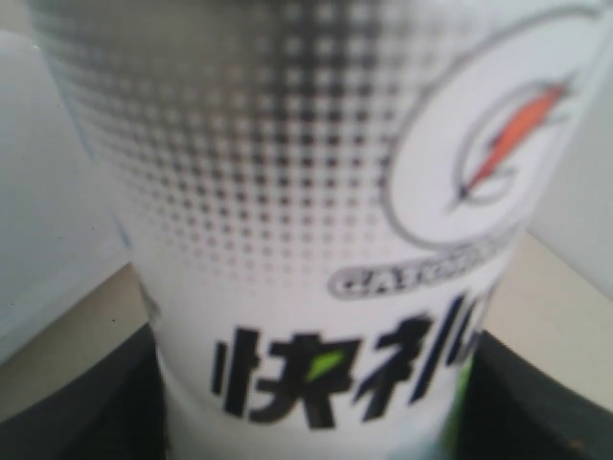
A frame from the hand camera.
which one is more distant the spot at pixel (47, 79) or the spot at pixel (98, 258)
the spot at pixel (47, 79)
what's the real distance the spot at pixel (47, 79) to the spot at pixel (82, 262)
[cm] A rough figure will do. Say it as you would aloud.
seventeen centimetres
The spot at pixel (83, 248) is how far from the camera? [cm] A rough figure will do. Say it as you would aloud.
twenty centimetres
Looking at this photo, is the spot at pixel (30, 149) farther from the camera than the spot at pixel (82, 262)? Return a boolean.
true
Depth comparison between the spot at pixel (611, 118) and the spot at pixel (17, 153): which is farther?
the spot at pixel (611, 118)
